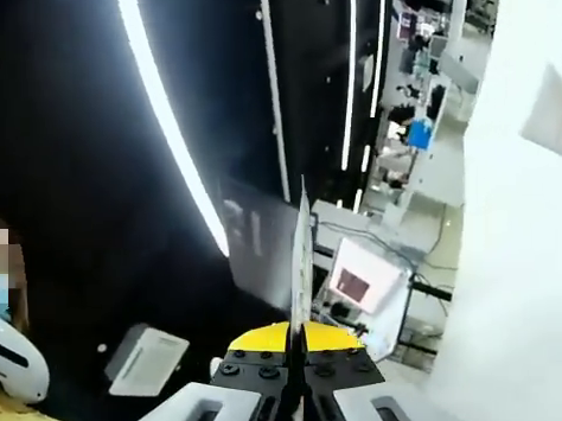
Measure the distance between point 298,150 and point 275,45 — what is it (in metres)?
1.69

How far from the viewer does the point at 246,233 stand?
33.88 inches

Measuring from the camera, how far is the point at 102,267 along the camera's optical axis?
172.0 centimetres

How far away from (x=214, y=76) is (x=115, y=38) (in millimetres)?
1099

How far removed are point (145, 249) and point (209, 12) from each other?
2.29 m

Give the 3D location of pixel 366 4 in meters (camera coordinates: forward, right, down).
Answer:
(3.456, 1.590, -4.052)

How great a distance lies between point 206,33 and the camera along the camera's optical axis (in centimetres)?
182.9

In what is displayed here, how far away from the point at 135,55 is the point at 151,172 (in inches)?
40.33

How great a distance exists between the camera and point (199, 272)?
9.343 ft

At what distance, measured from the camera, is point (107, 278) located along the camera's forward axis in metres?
1.78

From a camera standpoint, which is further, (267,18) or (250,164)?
(250,164)

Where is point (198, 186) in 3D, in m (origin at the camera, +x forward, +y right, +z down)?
(2.138, -0.729, -0.210)

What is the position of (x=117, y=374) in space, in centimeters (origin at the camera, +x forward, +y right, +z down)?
(167.9, -163.0, 157.7)

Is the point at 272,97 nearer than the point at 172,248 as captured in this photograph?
No

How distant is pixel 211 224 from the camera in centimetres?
245.4

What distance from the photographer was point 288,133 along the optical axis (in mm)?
3479

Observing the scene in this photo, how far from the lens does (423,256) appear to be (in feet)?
10.45

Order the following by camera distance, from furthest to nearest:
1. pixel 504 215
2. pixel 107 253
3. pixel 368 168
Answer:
pixel 368 168 > pixel 107 253 > pixel 504 215

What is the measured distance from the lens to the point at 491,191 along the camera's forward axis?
1.606ft

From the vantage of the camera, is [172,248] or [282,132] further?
[282,132]

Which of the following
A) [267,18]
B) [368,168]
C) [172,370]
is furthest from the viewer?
[368,168]

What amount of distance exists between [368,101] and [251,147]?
348.2 cm
